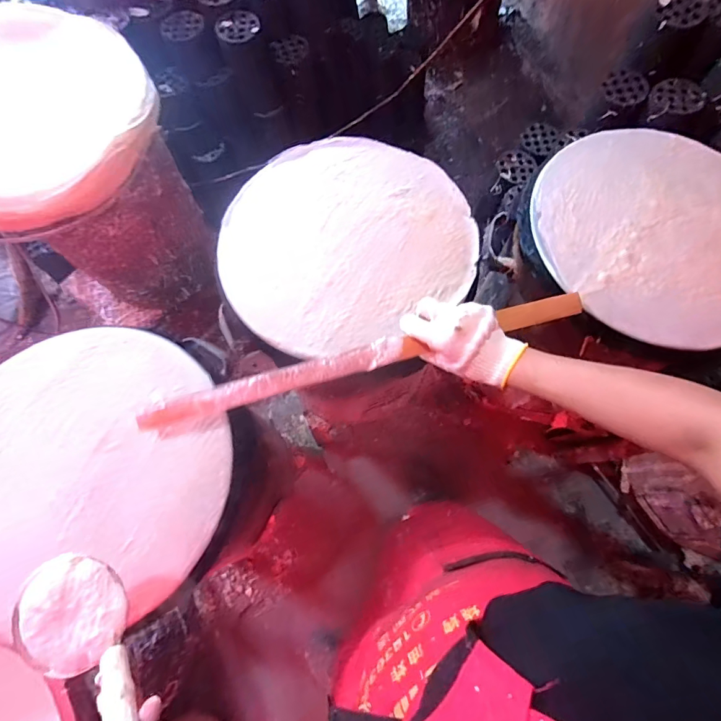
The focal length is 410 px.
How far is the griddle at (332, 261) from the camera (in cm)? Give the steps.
Opposite edges: (216, 246), (480, 246)
Real span: about 39.0 cm
Span in pixels = 480 - 216 = 264 px
Distance from the camera = focal length * real span / span in pixels = 410 * 39.0 / 264 = 60.6 cm
